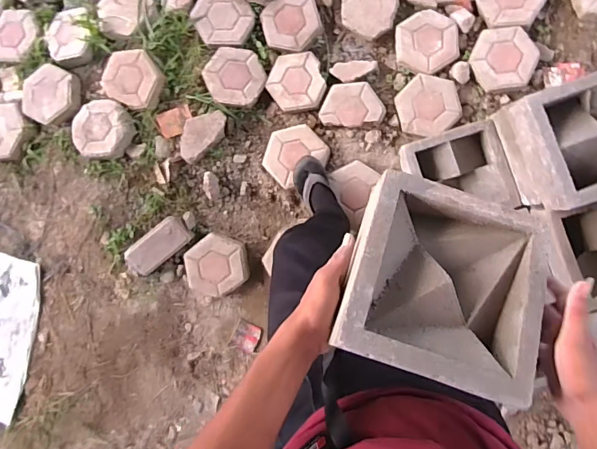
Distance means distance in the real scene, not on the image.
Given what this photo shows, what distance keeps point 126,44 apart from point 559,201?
1416 millimetres

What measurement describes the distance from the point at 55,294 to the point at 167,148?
0.633m

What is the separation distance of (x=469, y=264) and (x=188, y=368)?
1.278m

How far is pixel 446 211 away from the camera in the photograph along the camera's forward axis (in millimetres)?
468

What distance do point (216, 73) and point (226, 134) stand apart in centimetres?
21.1

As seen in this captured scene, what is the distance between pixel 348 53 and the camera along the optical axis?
1391 millimetres

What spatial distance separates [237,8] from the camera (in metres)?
1.393

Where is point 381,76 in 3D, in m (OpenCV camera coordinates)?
(0.291, -0.514, 1.378)

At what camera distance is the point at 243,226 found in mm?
1474

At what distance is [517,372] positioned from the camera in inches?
16.50

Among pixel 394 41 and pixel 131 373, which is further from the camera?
pixel 131 373

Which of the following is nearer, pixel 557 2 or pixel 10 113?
pixel 557 2

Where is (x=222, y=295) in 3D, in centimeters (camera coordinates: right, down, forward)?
(-25.0, 23.1, 148.1)

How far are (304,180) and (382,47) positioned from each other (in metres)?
0.547

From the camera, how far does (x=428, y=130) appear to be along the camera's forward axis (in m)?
1.313

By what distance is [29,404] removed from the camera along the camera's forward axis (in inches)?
60.96

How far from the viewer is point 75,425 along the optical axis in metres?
1.532

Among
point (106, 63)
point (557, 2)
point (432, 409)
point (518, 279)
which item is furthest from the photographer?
point (106, 63)

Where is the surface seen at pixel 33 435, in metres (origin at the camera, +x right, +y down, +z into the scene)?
(-0.867, 0.684, 1.556)

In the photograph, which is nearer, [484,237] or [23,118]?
[484,237]

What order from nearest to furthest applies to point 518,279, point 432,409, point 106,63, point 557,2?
1. point 518,279
2. point 432,409
3. point 557,2
4. point 106,63

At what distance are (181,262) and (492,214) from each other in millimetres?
1204

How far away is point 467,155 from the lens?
877mm
